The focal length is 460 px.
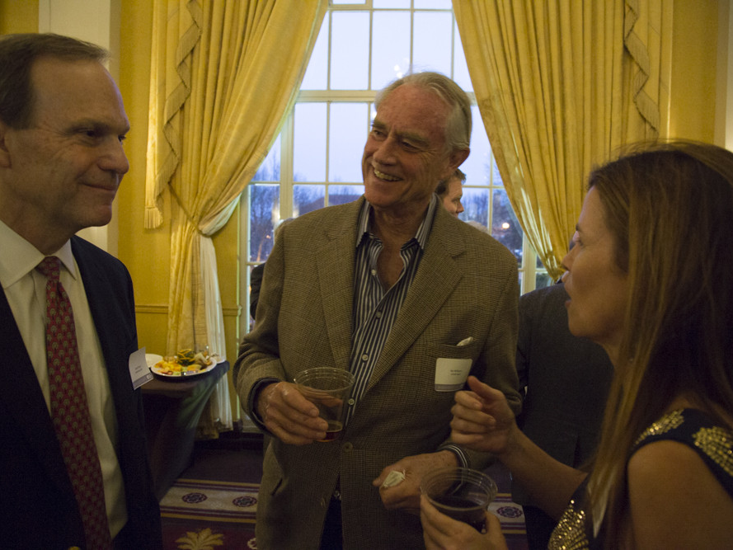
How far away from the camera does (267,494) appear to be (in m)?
1.29

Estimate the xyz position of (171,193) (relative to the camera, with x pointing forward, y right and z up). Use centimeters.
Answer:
(397, -167, 70)

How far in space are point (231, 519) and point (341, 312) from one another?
7.81ft

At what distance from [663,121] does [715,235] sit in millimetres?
3654

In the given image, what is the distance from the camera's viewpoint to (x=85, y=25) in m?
3.76

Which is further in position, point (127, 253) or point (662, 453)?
point (127, 253)

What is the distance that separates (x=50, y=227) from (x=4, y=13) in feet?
13.9

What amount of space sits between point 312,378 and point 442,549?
447mm

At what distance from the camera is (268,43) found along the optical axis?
3.75 meters

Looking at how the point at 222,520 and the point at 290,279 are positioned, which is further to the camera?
the point at 222,520

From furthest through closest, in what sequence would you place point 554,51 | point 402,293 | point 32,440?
point 554,51
point 402,293
point 32,440

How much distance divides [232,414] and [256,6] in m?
3.45

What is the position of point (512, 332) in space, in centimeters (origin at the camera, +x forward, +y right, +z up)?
(133, 42, -17)

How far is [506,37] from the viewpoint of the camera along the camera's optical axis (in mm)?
3690

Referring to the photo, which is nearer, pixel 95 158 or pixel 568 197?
pixel 95 158

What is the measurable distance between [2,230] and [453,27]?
3953 millimetres

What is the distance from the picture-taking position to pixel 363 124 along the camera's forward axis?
412 centimetres

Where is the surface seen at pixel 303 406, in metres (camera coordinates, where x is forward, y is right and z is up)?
(1.01, -0.14, -0.29)

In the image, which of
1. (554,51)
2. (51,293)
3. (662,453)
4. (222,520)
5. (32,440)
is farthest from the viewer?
(554,51)

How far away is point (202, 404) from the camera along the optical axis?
3505mm

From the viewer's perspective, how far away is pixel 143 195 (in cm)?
404

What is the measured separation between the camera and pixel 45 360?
106 cm

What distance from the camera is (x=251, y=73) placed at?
3.79m
